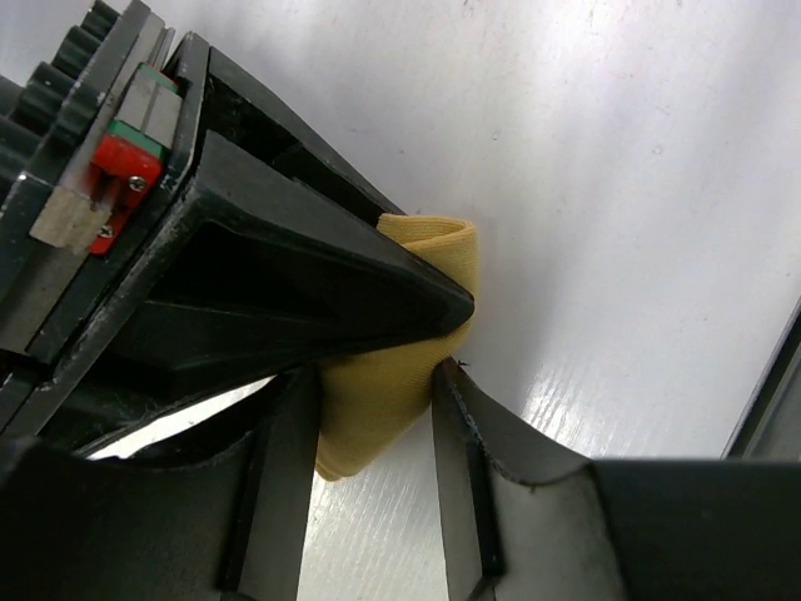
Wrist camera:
Tell me how far the end effector's fingertips are from the mustard-yellow sock at (377, 391).
0.7 in.
